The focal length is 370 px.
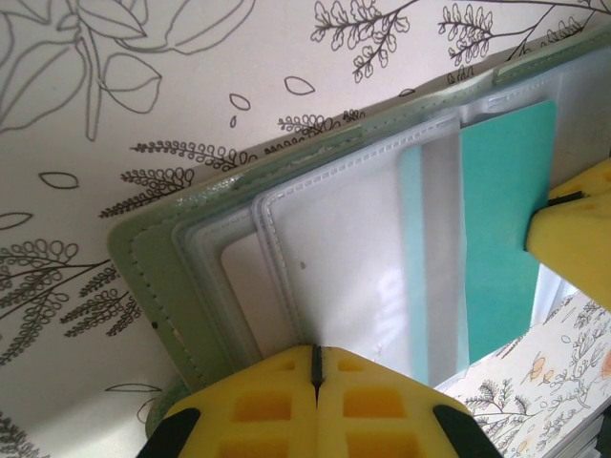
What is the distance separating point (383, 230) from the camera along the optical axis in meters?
0.092

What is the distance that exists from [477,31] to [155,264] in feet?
0.313

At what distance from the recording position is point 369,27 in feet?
0.261

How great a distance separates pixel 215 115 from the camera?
71 mm

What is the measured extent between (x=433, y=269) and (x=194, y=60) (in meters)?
0.080

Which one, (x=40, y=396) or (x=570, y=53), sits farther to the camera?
(x=570, y=53)

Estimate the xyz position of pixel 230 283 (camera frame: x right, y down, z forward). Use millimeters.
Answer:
(-16, 11, 77)

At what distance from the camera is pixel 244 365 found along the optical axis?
0.087 metres

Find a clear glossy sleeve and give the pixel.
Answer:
[334,248]

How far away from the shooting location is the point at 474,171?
0.101 m

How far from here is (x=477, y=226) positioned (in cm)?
10.8

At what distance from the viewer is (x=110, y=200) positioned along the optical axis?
2.66 inches

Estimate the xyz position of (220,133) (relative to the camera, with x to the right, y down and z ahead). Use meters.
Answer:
(-0.017, -0.019, 0.073)

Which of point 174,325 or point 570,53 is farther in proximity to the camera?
point 570,53

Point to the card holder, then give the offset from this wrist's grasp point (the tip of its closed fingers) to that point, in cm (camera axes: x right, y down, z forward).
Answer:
[154,259], offset (-3.2, -2.9, -2.2)

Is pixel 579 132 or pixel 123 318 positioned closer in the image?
pixel 123 318

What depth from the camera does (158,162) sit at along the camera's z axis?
0.069 m

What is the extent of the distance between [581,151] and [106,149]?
5.65 inches

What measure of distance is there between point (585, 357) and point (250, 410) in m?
0.232
